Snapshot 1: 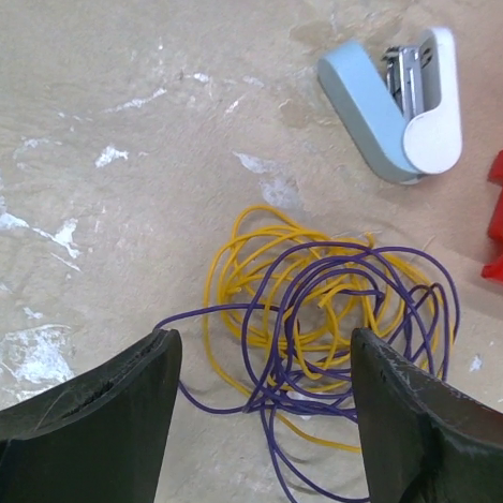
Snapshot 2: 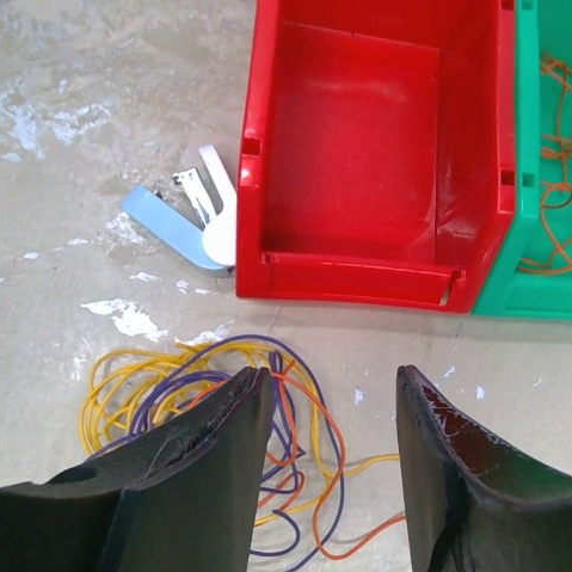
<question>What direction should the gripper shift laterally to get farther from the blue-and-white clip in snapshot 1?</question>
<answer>Left.</answer>
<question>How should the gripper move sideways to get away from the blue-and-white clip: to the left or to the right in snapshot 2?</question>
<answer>Right.</answer>
